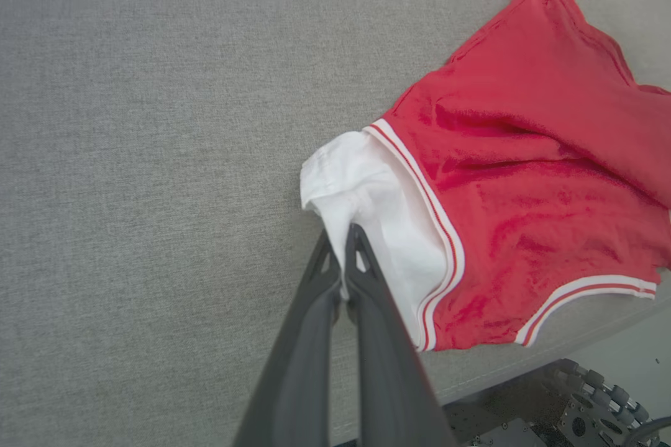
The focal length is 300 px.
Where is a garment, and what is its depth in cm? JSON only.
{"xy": [532, 184], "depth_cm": 22.6}
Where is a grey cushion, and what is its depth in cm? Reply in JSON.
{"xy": [136, 113], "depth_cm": 17.8}
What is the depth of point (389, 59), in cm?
23.0
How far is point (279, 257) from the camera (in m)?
0.180
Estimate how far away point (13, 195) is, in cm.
15.4
